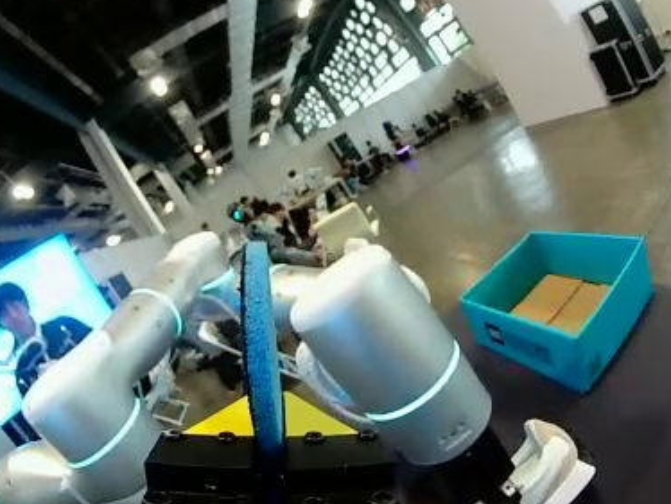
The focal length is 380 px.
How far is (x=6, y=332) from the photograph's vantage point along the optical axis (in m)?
1.28

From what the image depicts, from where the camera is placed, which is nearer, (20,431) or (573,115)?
(20,431)

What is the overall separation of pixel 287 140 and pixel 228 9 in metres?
3.46

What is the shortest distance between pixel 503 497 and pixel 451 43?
7.87 meters

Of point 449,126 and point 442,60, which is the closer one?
point 442,60

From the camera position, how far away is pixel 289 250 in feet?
12.35

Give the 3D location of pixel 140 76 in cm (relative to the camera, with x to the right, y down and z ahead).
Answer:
(-333.2, -318.2, 553.9)

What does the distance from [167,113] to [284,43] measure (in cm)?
296.5

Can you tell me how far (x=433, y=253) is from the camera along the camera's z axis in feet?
12.19

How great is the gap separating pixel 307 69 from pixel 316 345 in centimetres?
893.1

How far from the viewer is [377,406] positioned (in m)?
0.28

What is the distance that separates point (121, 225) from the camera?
22.597 feet

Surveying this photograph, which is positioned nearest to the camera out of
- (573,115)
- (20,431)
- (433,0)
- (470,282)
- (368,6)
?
(20,431)

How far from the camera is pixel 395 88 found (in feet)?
25.39

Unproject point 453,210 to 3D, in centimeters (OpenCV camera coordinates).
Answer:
(143.3, -49.3, 441.6)

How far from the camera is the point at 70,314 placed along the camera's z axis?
1569 millimetres

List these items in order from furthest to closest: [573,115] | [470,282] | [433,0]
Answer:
[433,0]
[573,115]
[470,282]

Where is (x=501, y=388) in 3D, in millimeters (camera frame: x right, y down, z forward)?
(362, 282, 714)

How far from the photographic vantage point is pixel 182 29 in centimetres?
509.8

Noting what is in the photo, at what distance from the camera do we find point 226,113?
25.386ft

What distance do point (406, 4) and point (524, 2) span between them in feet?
10.62

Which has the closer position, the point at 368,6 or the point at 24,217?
the point at 24,217

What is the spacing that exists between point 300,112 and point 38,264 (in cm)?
752.5
